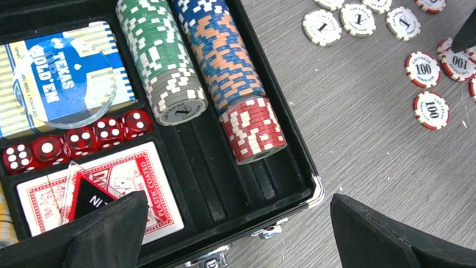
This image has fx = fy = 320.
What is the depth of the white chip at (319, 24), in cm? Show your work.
True size ≈ 3.7 cm
Edge pixels: (313, 11), (329, 44)
Size in pixels = √((329 − 313)² + (44 − 11)²) = 37 px
Distance = focal length × true size ÷ size in pixels = 320 × 3.7 ÷ 37 = 32.0 cm
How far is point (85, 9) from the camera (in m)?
0.227
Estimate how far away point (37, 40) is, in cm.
22.1
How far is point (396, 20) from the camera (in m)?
0.328
